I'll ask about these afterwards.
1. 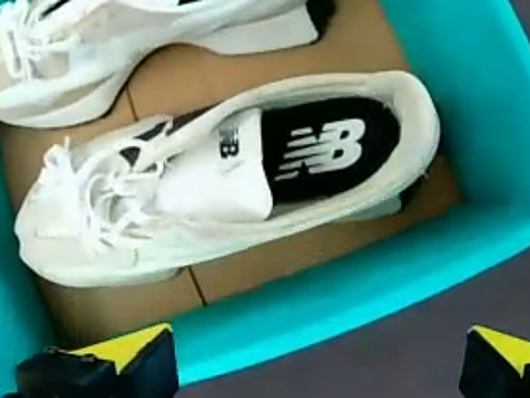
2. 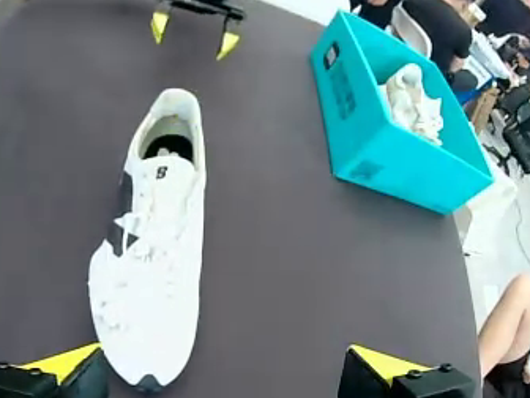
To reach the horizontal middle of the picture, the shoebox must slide left.
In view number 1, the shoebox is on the left.
